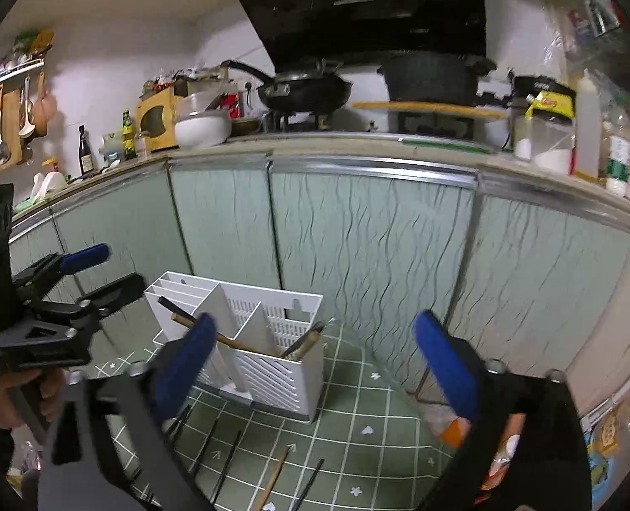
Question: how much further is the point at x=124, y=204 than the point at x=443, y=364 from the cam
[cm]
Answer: With the point at x=443, y=364 set to zero depth, the point at x=124, y=204 sits at 55.4 centimeters.

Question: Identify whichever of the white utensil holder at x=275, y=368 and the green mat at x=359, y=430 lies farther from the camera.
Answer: Of the white utensil holder at x=275, y=368 and the green mat at x=359, y=430, the one sitting further away is the green mat.

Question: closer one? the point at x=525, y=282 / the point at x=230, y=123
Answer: Looking at the point at x=525, y=282 and the point at x=230, y=123, the camera sits closer to the point at x=525, y=282.

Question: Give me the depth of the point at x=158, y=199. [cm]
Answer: The distance from the camera to the point at x=158, y=199 comes out to 75.1 centimeters.

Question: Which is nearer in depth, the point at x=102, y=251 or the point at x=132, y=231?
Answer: In the comparison between the point at x=102, y=251 and the point at x=132, y=231, the closer to the camera is the point at x=102, y=251.

